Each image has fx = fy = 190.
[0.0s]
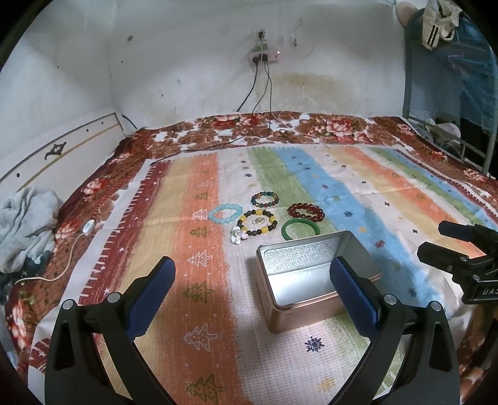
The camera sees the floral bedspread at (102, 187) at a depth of 530 millimeters.
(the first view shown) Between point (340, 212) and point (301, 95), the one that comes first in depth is point (340, 212).
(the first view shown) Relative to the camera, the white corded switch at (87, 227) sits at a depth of 344 millimeters.
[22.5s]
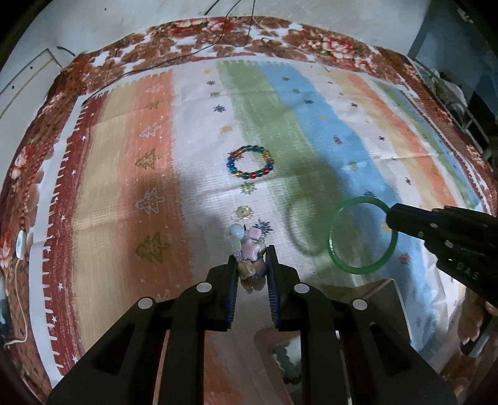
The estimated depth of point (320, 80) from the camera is 433 millimeters.
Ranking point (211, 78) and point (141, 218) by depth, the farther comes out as point (211, 78).
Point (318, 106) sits 362 millimeters from the camera.
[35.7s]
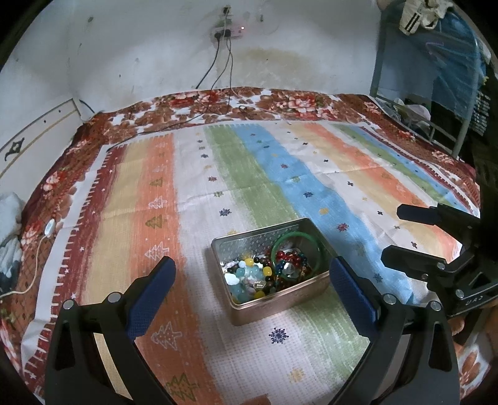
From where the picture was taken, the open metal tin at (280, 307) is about 205 millimeters away.
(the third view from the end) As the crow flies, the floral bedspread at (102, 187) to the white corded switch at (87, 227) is 253 millimeters.
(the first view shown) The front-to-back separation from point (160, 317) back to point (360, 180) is 319 millimeters.
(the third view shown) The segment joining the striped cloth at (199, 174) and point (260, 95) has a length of 755 millimeters.
